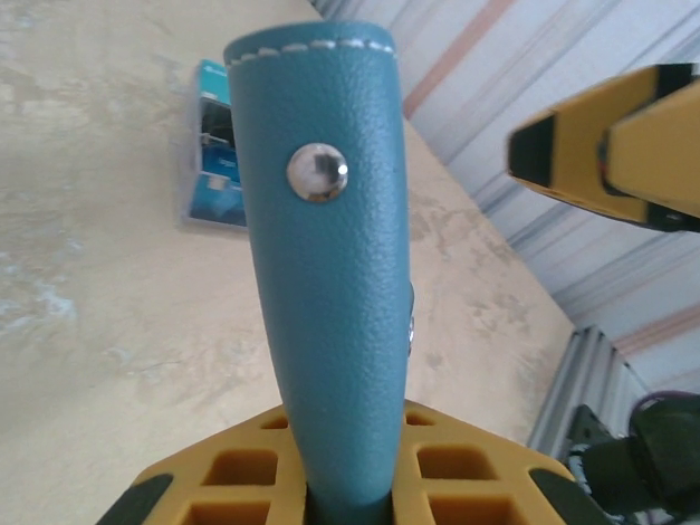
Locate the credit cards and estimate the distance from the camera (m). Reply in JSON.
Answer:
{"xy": [219, 146], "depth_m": 0.324}

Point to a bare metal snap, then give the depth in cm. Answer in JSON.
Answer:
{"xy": [317, 173], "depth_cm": 4.6}

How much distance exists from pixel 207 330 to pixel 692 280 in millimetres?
653

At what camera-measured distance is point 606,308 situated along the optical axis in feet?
2.22

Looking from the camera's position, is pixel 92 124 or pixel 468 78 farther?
pixel 468 78

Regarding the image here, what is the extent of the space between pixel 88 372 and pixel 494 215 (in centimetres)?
64.0

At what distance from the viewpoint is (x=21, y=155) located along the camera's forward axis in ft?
0.92

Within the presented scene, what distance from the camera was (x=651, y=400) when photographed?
417 mm

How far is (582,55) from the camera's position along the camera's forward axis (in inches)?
23.60

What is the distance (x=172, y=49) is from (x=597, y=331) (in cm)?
70.1

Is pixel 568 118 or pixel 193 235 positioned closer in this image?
pixel 568 118

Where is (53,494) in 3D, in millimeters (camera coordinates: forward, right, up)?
(200, -140, -109)

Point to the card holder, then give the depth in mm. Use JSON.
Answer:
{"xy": [325, 286], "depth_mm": 49}

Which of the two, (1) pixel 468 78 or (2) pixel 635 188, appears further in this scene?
(1) pixel 468 78

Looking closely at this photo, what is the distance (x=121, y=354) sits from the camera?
9.91 inches

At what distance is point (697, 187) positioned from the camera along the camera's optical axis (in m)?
0.10

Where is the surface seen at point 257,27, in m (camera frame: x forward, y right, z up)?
(0.574, -0.124, 0.314)

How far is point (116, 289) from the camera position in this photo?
271 mm

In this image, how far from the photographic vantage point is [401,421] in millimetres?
58

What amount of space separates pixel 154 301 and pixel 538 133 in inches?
9.58
